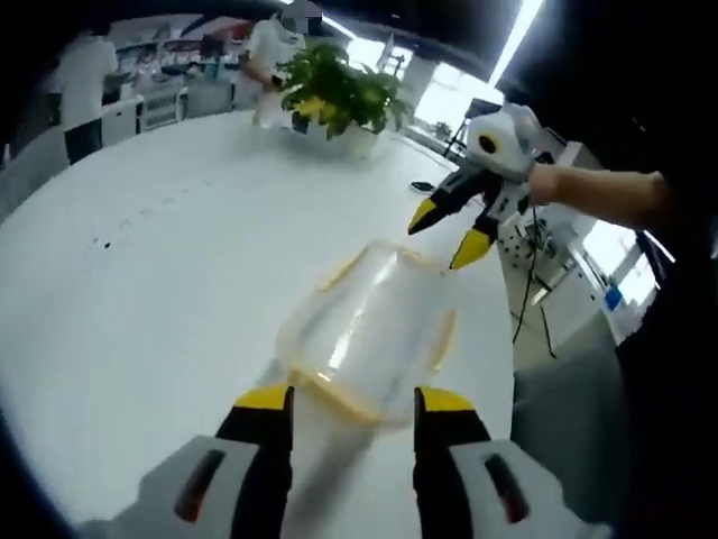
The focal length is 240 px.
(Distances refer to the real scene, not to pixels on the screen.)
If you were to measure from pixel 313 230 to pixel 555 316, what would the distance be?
2801 millimetres

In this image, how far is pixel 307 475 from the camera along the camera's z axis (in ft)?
0.443

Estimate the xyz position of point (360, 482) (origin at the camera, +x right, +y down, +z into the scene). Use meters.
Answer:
(0.004, 0.169, 0.142)

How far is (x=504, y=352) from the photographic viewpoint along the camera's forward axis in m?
0.309

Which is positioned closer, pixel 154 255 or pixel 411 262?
pixel 154 255

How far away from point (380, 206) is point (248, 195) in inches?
10.51

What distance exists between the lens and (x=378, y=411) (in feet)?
0.639

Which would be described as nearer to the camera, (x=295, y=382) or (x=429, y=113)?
(x=295, y=382)

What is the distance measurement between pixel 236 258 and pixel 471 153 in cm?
31.0

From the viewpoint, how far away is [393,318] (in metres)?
0.282

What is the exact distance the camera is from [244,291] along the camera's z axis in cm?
23.3

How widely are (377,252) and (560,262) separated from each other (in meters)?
3.664

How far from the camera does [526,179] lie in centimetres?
19.7

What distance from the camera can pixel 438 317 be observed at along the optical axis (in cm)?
31.0

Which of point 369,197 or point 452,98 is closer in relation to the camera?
point 369,197

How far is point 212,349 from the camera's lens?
7.02 inches

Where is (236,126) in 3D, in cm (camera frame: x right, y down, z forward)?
(-41.4, -52.1, 61.8)
